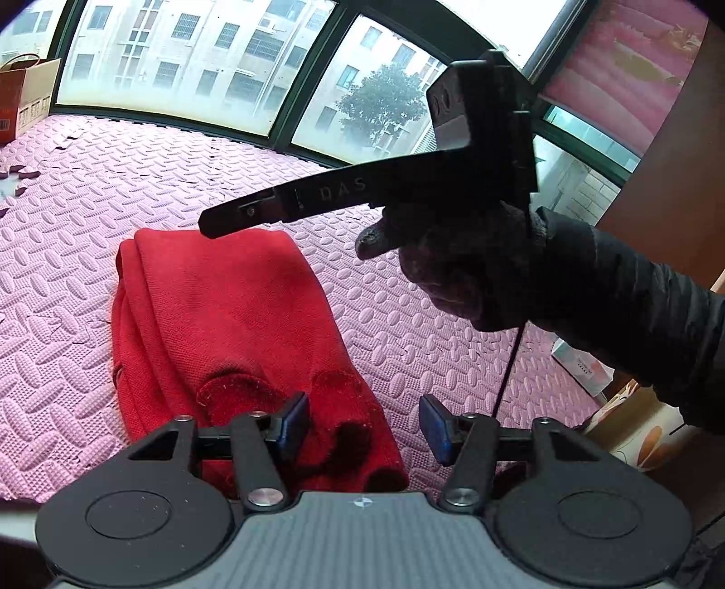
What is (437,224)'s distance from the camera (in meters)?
0.183

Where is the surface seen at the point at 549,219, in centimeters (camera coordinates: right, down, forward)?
(13.4, -7.3, 21.1)

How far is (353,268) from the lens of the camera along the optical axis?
0.425 meters

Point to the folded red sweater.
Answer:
(227, 317)

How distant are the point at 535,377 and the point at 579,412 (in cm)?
10.4

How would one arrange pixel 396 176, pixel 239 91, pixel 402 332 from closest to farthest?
pixel 396 176
pixel 402 332
pixel 239 91

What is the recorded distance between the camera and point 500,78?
0.131 meters

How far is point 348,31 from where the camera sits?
54.1cm

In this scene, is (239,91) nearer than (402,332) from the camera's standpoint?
No

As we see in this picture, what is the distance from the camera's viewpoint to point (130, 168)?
1.172ft

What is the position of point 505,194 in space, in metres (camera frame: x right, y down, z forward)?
(0.078, -0.070, 0.167)

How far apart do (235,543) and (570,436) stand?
8.5 centimetres

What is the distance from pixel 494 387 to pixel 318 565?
364 mm

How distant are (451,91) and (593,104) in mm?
873

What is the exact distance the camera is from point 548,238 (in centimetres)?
20.5

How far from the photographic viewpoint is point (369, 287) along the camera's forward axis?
40.9 cm

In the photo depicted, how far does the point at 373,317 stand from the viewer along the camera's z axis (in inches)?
14.29

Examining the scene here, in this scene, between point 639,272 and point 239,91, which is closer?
point 639,272
